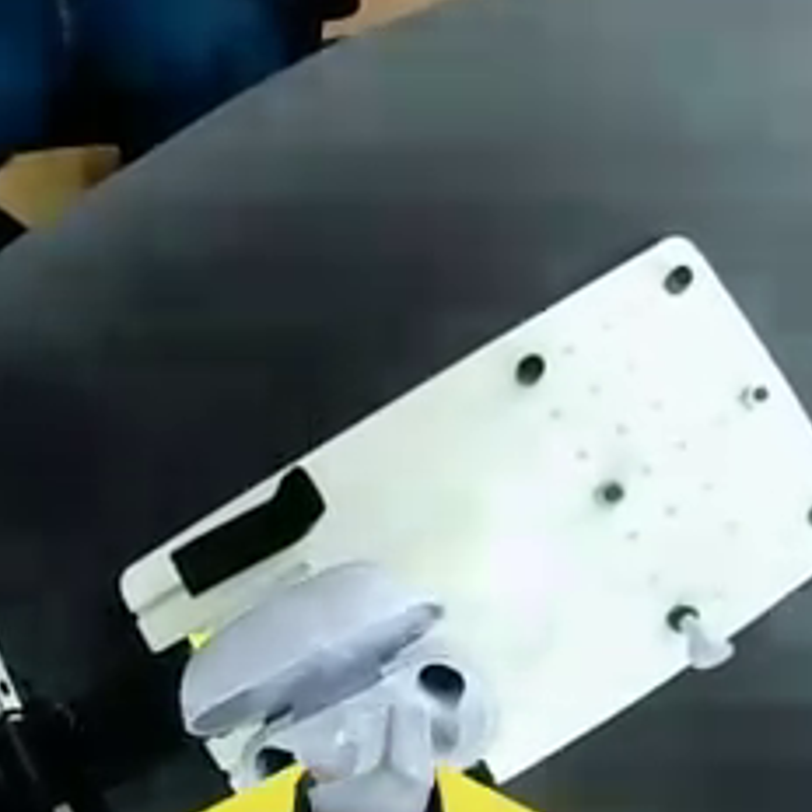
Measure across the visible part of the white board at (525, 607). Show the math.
Actual span ≈ 15.9 cm
Endpoints: (400, 401), (597, 727)
Span in pixels = √((597 − 400)² + (727 − 401)²) = 381 px
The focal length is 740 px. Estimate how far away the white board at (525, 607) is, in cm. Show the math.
Depth = focal length × actual span ÷ span in pixels = 740 × 15.9 ÷ 381 = 30.9 cm
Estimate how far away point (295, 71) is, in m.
0.332
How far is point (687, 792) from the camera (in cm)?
28.9
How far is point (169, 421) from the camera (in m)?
0.321
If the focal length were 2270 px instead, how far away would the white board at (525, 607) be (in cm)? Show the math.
Depth = focal length × actual span ÷ span in pixels = 2270 × 15.9 ÷ 381 = 94.7 cm
